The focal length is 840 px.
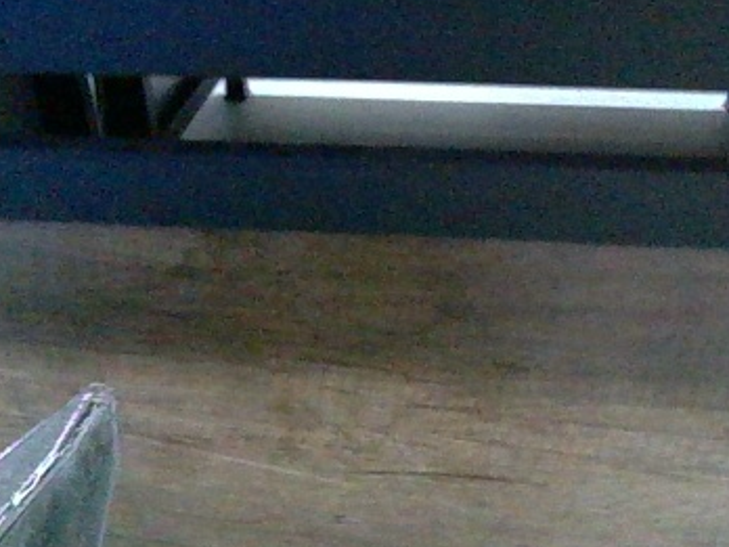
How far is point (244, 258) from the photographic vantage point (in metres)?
0.32

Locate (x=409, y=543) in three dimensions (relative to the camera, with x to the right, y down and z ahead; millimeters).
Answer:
(17, 99, 310)

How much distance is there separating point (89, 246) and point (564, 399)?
19.3cm

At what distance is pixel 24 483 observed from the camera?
3.21 inches

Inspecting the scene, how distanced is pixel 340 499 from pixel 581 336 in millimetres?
107

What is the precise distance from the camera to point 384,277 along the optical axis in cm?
32.0

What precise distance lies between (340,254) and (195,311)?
5.8cm

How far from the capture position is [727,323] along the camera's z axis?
0.993ft

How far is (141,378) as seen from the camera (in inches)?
12.17

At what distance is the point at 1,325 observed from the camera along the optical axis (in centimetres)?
31.9

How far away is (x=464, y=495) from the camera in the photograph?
1.005ft

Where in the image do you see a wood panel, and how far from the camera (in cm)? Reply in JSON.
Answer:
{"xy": [403, 451], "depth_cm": 30.7}

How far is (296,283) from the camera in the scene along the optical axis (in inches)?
12.61

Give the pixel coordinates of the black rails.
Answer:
(382, 13)

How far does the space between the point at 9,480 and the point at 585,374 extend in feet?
0.82

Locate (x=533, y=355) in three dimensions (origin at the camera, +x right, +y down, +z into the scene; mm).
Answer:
(62, 30, 307)
